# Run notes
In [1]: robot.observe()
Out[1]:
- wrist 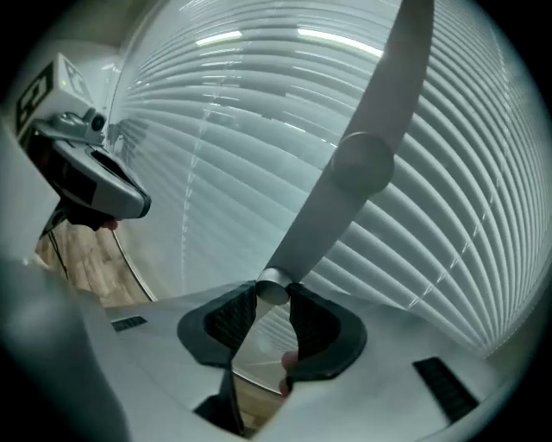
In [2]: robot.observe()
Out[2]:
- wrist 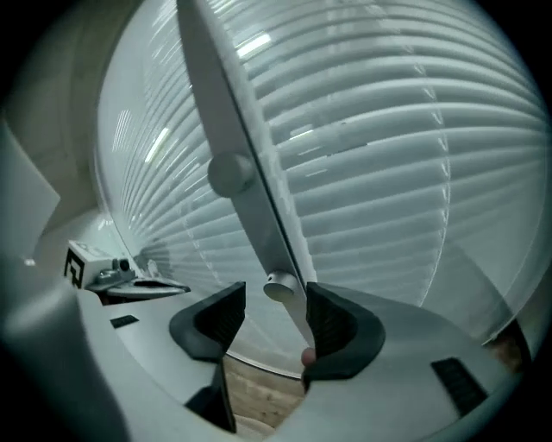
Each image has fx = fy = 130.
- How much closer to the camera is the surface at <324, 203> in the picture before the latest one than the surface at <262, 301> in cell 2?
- 4.5 inches
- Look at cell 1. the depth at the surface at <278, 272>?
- 4.0 inches
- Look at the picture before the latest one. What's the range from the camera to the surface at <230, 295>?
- 2.9 inches
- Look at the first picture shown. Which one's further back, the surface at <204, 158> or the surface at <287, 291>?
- the surface at <204, 158>
